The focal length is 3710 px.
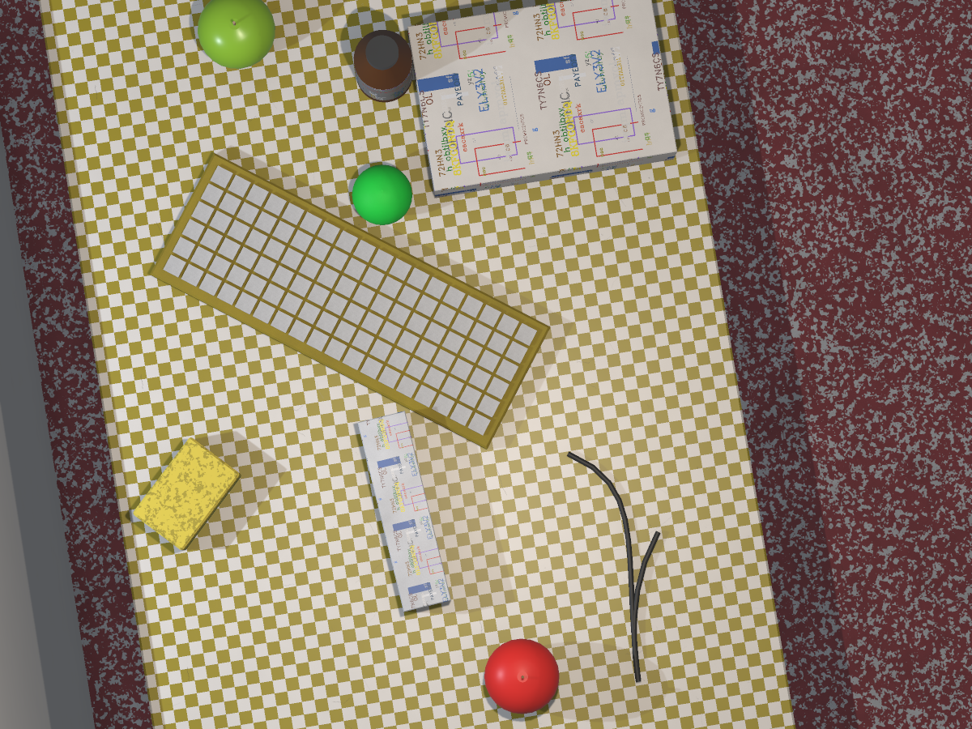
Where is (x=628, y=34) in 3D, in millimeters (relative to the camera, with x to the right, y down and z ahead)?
(133, -308, 3467)

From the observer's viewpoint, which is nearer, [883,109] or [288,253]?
[288,253]

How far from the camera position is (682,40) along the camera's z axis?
4.432 metres

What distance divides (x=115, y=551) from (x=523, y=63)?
1.149 meters

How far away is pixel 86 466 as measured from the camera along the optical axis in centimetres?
439.0

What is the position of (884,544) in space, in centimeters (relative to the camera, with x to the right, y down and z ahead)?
(47.2, 21.3, 439.5)

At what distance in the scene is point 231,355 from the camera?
137.98 inches

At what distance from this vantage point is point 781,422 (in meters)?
4.403

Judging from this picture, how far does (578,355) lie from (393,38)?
0.352 m

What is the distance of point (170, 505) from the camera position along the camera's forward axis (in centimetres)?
346.1

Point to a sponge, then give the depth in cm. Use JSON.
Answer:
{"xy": [186, 494], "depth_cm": 346.2}

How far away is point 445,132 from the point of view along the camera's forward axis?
3459mm

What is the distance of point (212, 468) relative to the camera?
11.365 ft

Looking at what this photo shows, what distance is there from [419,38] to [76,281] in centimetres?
105.1

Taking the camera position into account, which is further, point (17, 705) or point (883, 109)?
point (883, 109)

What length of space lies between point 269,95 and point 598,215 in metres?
0.333

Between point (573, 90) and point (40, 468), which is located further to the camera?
point (40, 468)

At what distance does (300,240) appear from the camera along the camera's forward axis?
3.496 m

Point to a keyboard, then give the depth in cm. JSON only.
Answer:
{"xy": [350, 300], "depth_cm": 349.6}
